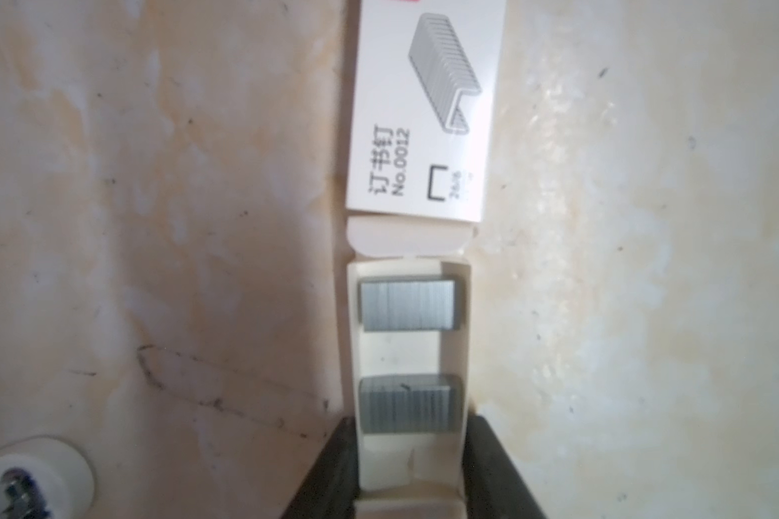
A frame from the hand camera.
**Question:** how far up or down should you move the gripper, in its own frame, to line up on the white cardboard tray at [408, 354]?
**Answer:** Up: 24 millimeters

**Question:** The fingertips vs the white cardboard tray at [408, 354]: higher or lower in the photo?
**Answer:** Lower

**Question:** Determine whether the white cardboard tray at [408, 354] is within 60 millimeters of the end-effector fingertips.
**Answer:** Yes

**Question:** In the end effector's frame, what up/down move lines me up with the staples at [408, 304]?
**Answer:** Up: 39 millimeters

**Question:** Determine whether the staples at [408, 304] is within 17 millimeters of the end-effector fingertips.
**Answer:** No

